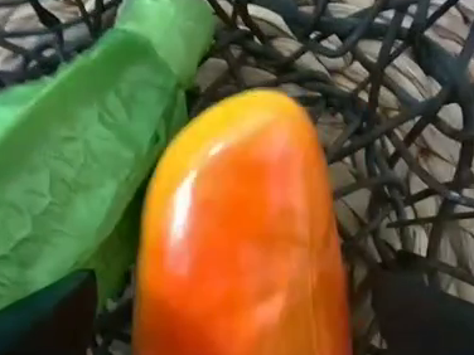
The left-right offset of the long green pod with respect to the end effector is 5.6 centimetres left.
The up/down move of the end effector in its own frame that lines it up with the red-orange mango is 1.1 centimetres up.
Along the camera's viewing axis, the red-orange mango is 9.9 centimetres out.
